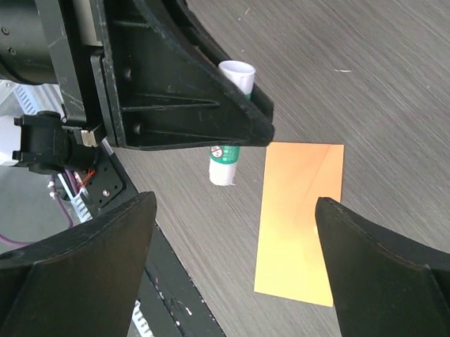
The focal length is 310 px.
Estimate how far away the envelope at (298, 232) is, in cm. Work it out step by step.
Physical size ≈ 21.9 cm
Edge pixels: (293, 299), (305, 143)
Size in pixels = √((305 - 293)² + (299 - 143)²) = 156 px
Distance from the camera = focal length · physical size / size in pixels = 310 · 21.9 / 156 = 43.5 cm
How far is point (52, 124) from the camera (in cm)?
45.3
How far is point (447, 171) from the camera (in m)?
0.386
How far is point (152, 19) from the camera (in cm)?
13.0
